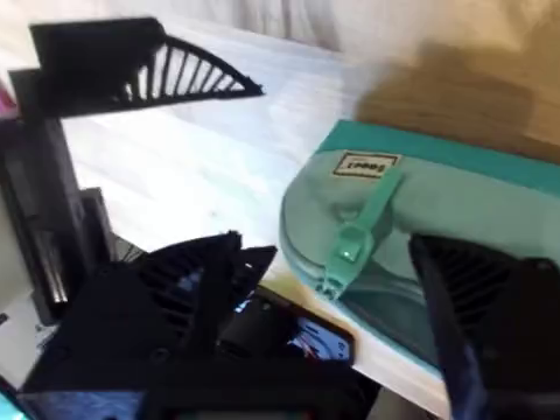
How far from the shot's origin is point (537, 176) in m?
0.19

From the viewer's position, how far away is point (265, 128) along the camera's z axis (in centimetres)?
31.6

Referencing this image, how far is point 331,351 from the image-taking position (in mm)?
455

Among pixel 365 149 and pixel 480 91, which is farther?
pixel 365 149

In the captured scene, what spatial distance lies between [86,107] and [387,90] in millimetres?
151

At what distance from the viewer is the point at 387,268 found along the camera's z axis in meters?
0.20

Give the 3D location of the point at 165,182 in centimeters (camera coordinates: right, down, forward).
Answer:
(-12.1, -2.9, 46.6)

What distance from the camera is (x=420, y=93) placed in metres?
0.22

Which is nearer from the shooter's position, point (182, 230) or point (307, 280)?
point (307, 280)

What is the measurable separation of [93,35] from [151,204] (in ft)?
1.14

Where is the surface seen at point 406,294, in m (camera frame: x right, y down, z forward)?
(0.062, 0.041, 0.204)

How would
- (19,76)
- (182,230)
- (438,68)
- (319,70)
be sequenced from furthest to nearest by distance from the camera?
1. (182,230)
2. (319,70)
3. (438,68)
4. (19,76)

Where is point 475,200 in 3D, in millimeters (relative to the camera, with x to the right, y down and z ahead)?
(95, -5, 201)

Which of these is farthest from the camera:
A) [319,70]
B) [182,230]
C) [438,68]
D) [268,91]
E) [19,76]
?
[182,230]

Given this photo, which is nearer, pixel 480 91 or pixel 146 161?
pixel 480 91

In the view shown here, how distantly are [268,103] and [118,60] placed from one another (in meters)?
0.12

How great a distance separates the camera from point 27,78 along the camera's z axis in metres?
0.18

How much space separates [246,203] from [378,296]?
214mm

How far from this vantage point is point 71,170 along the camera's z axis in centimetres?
21.3

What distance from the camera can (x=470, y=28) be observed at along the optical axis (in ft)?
0.61

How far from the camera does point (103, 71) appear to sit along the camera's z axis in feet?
0.64

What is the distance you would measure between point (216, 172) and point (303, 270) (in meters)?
0.20

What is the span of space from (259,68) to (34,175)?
0.484 feet
